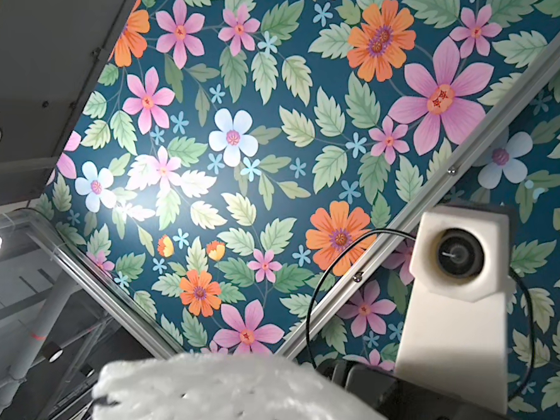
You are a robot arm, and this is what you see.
Which is nearest the camera out of the point at (105,258) and the point at (284,41)?
the point at (284,41)

Depth to the point at (256,291), please. Roughly is fine.
767 millimetres

How far away does the point at (48,191) sit from the point where this was shot? Roughly is fine.
860 millimetres

In this picture, how far from the camera is the point at (96,274)? Roughly is fine.
866 millimetres

In three-dimensional space, how far apart are the point at (362,276) and the point at (284,41)? Roughly is fine.
355 millimetres

Given the point at (164,152) and the point at (362,276), return the one closer to the camera.
the point at (362,276)

